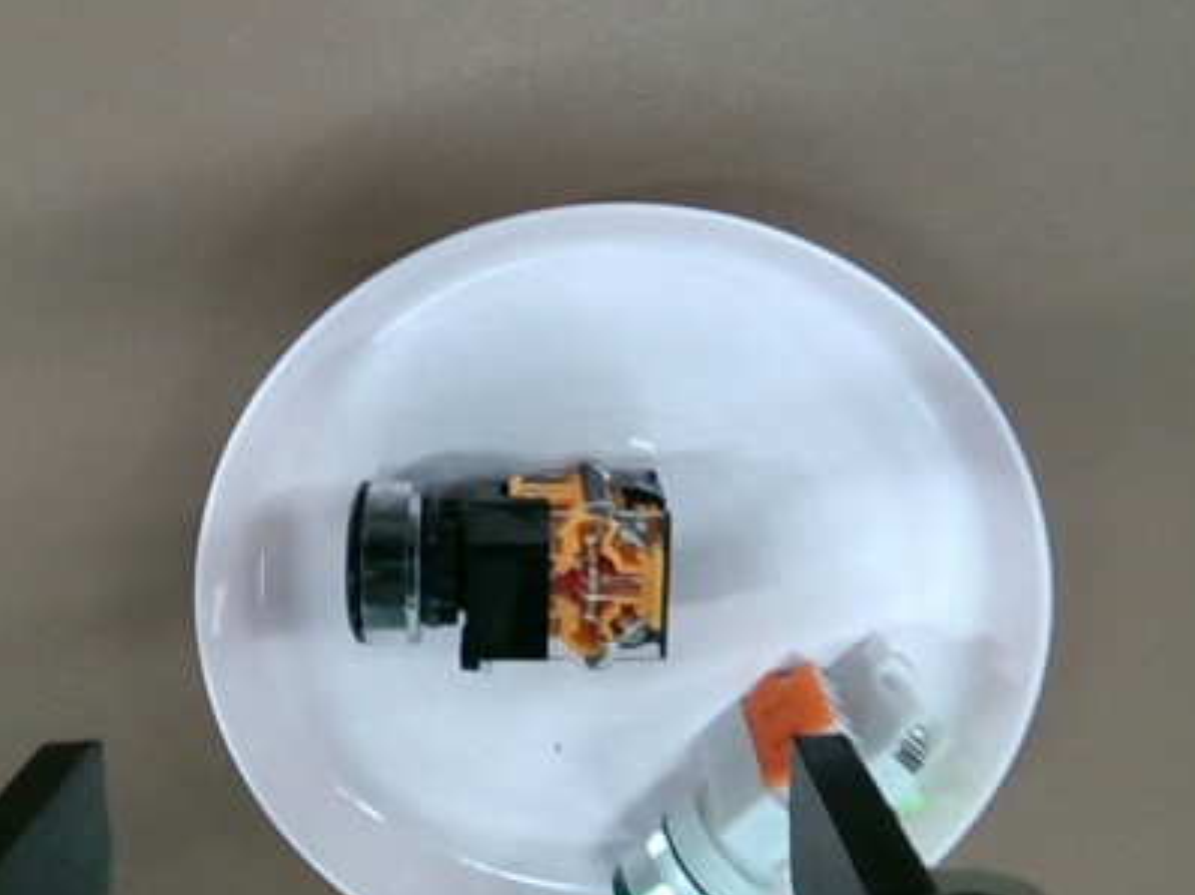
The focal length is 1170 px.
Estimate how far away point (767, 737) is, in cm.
25.3
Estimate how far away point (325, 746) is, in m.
0.27
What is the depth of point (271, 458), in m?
0.25
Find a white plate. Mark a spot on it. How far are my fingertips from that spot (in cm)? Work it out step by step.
Where the fingertips would meet: at (446, 758), depth ≈ 16.4 cm
White plate: at (848, 479), depth ≈ 25.8 cm
Forward = object depth − fingertip depth = 25.8 − 16.4 = 9.4 cm
Right of the fingertips ≈ 8.3 cm
Down from the fingertips ≈ -2.8 cm
Distance = √(forward² + right² + down²) = √(9.4² + 8.3² + (-2.8)²) = 12.8 cm
